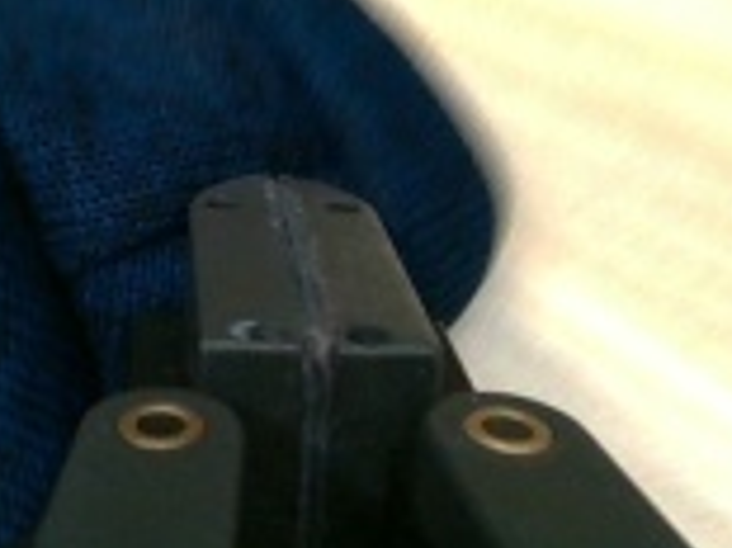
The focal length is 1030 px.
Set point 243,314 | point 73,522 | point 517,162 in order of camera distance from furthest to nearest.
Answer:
point 517,162, point 243,314, point 73,522

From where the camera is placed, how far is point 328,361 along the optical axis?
77mm

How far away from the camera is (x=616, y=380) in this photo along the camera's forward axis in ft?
0.449

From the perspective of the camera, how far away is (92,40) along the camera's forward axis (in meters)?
0.116

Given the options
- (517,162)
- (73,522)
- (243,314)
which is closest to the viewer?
(73,522)

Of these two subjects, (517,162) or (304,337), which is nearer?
(304,337)

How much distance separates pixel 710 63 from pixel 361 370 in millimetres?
99

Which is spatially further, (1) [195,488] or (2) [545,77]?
(2) [545,77]

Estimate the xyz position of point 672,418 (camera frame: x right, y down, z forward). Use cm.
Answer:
(3.6, 1.7, 13.6)

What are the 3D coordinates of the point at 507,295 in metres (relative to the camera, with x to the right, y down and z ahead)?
(0.017, 0.002, 0.135)

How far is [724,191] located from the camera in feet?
0.486

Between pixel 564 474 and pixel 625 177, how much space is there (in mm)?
85

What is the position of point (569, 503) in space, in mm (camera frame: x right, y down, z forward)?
(12, 14, 66)

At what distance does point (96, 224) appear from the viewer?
0.322 feet

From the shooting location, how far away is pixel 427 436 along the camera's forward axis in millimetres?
73

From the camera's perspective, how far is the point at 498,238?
135 millimetres

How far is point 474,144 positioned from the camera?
13.5cm

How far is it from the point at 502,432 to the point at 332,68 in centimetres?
6.2

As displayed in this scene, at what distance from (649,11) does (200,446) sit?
0.375ft

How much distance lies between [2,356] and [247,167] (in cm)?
3.4

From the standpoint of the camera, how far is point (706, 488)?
134 mm

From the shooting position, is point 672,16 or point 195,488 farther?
point 672,16
